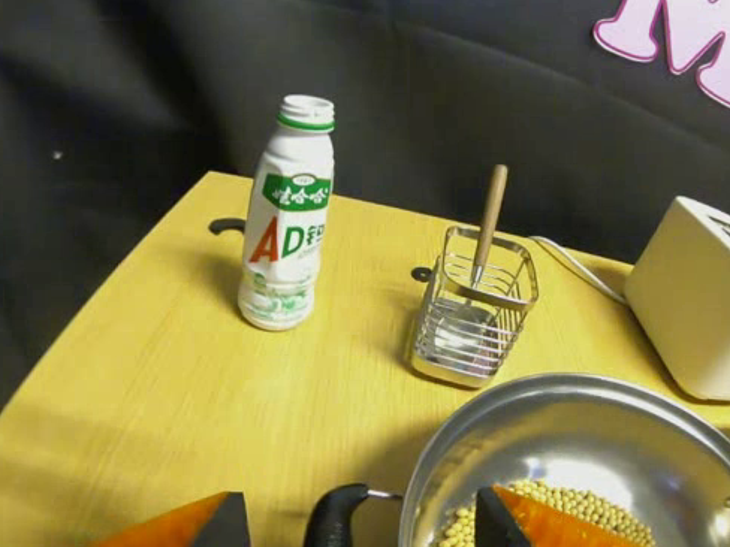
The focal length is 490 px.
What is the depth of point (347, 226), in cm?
55.2
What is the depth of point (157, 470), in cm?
24.2
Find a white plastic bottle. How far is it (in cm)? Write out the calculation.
Location: (287, 220)
Endpoints: (249, 206), (327, 219)
Span in pixels = sqrt((327 - 249)^2 + (219 - 206)^2) = 79 px
Actual span: about 5.5 cm
Distance = focal length * actual span / span in pixels = 490 * 5.5 / 79 = 34.1 cm
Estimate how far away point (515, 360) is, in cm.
41.4
